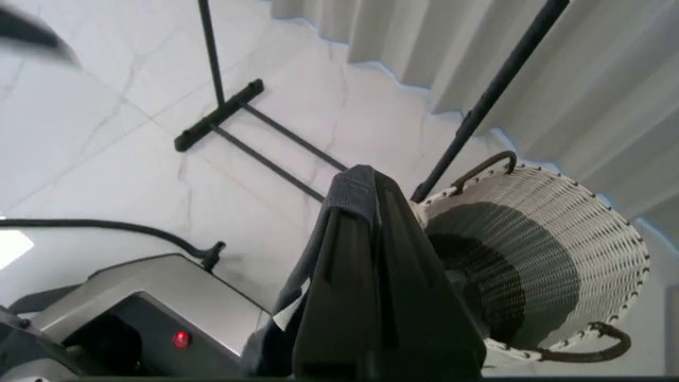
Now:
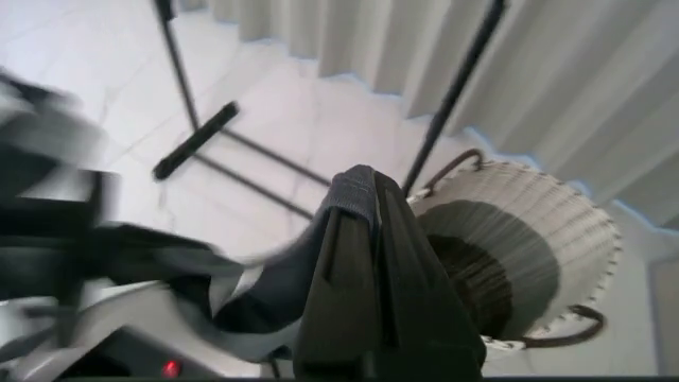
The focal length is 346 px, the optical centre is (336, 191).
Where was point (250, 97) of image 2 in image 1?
[278, 75]
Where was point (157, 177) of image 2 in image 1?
[178, 148]
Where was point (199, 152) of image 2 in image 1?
[222, 126]
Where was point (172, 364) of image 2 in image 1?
[182, 334]
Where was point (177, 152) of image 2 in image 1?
[200, 124]
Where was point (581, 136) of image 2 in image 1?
[614, 149]
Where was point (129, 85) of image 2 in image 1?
[158, 53]
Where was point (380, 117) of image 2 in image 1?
[406, 109]
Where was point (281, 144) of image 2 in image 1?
[304, 127]
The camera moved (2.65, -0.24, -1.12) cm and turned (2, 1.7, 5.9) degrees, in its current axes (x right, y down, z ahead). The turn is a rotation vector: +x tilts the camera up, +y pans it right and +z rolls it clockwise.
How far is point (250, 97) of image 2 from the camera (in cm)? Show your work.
Same point in image 1: (278, 75)
Lens distortion: small
With the camera's turn undone = (278, 75) rotated by (-2, -1.7, -5.9) degrees = (257, 95)
Disparity in x = 257 − 250 = 7 px, too small to triangulate
Depth ≈ 137.1 cm
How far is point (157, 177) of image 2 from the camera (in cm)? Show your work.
Same point in image 1: (178, 148)
Lens distortion: small
With the camera's turn undone = (178, 148) rotated by (-2, -1.7, -5.9) degrees = (163, 177)
Disparity in x = 163 − 157 = 6 px, too small to triangulate
Depth ≈ 109.2 cm
